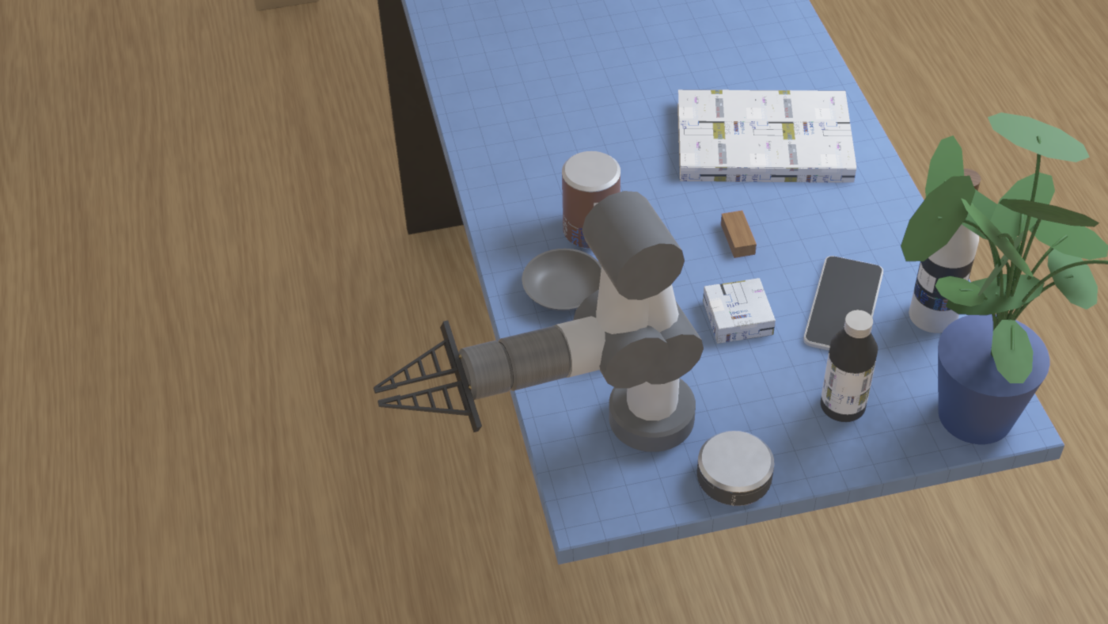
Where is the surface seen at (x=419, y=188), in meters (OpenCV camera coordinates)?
(-0.278, -0.255, 3.154)

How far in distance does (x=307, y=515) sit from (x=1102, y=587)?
139.9 centimetres

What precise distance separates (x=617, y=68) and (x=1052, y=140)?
0.822 meters

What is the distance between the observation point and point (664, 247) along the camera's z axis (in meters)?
1.518

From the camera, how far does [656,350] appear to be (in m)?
1.626

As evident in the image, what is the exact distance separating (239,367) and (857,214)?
1.439 meters

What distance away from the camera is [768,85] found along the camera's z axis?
219.7 centimetres

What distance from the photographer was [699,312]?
6.255 ft

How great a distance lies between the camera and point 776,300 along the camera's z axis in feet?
6.291

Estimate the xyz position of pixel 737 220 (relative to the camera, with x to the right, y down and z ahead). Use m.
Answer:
(0.237, -0.118, 1.986)

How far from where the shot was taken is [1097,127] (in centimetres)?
343.0

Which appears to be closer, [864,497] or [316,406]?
[864,497]

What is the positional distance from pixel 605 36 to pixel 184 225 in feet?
4.395

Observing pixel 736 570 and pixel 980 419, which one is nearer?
pixel 980 419

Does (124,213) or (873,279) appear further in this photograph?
(124,213)

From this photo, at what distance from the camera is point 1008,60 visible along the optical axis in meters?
3.592

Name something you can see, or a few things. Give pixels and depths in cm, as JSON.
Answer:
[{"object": "phone", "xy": [840, 297], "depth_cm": 190.8}, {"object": "block", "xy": [738, 234], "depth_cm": 197.0}]

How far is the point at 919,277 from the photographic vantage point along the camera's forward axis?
184.0cm
